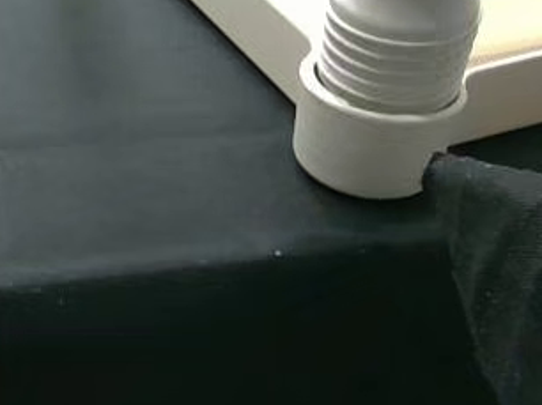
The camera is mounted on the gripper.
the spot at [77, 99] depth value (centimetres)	30.4
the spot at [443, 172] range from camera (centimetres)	10.6
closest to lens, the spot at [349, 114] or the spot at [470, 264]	spot at [470, 264]
